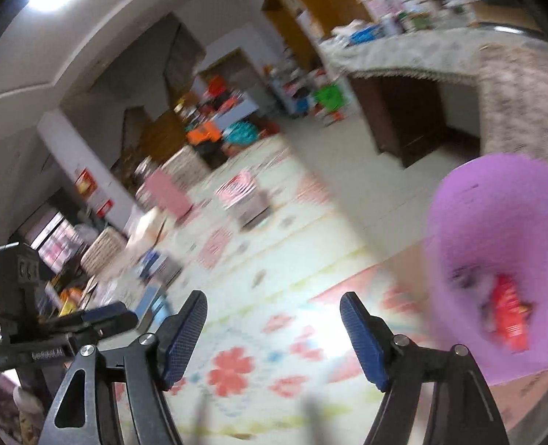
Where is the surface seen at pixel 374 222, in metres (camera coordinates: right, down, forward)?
(0.576, -0.007, 1.206)

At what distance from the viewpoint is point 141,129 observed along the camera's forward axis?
12.866ft

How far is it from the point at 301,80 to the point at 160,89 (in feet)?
9.673

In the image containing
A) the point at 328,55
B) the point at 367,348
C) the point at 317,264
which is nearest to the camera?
the point at 367,348

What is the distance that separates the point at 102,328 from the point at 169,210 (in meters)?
0.476

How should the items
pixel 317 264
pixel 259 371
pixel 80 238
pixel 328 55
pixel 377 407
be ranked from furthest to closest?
pixel 80 238 → pixel 328 55 → pixel 317 264 → pixel 259 371 → pixel 377 407

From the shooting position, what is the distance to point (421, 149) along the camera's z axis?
1.299m

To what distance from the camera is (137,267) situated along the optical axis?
52.8 centimetres

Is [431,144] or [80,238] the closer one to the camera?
[431,144]

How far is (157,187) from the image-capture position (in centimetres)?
52.4

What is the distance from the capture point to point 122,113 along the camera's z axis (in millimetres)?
3613

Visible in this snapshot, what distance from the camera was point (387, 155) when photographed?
1578 mm

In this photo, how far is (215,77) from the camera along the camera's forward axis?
8.797 feet

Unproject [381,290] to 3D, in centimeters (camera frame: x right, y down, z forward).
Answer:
(8.5, 5.3, 15.8)

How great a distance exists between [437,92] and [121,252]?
82.29 inches

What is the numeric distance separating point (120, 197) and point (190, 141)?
128.1cm

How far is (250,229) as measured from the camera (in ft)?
1.099

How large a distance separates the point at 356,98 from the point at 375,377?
1.703m

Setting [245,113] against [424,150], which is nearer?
[424,150]

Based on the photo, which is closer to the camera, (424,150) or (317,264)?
(317,264)

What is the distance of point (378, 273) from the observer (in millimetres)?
170

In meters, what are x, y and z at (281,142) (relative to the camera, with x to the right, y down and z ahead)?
(0.019, -0.212, 0.569)

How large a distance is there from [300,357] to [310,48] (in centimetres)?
378.6
